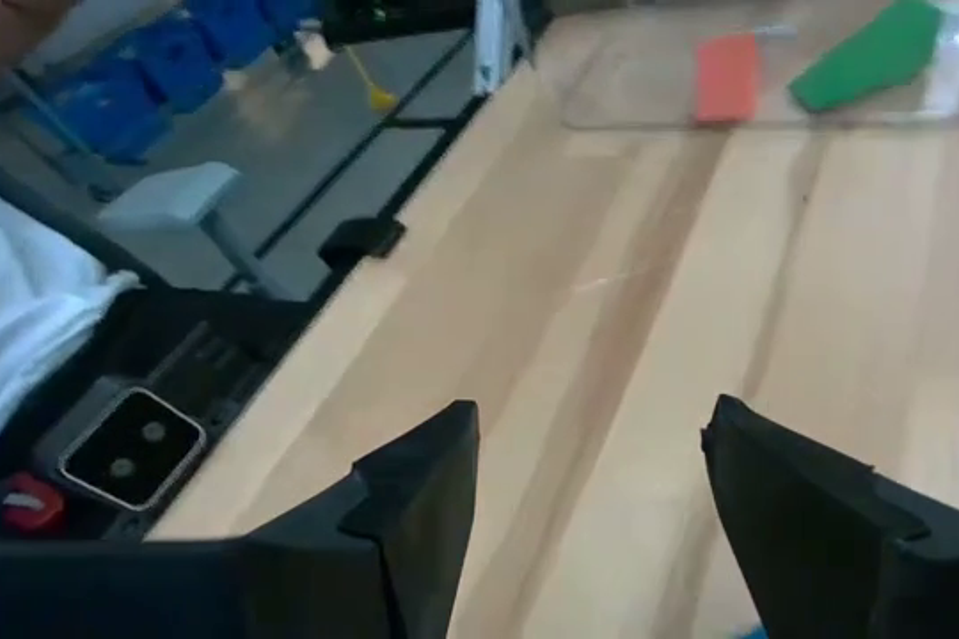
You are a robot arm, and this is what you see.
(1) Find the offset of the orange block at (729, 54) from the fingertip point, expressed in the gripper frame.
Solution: Right by 8.4 cm, up by 8.2 cm, forward by 23.1 cm.
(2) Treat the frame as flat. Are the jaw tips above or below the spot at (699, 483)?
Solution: Above.
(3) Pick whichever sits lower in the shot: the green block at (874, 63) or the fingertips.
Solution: The fingertips.
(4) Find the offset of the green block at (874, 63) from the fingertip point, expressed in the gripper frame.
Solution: Right by 15.1 cm, up by 7.6 cm, forward by 21.1 cm.
